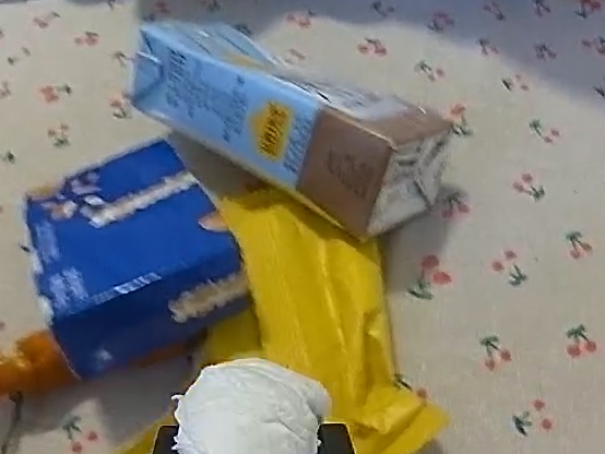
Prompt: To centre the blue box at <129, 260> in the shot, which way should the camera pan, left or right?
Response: left

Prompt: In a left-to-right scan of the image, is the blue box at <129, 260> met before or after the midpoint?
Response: before

